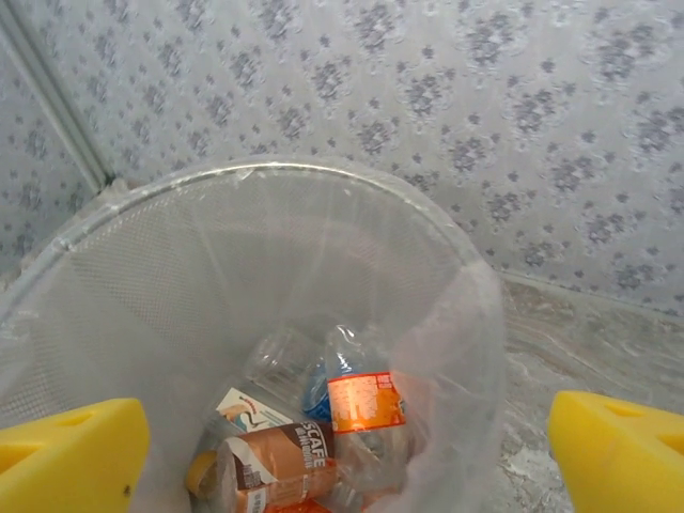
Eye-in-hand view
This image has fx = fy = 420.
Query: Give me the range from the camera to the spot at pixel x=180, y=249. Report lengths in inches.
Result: 12.3 inches
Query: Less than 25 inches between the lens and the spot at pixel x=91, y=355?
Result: yes
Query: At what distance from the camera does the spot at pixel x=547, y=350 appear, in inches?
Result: 19.5 inches
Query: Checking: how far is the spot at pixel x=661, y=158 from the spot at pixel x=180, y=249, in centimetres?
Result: 46.0 centimetres
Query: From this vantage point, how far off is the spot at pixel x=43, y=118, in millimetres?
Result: 684 millimetres
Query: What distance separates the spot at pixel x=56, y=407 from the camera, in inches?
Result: 9.0 inches
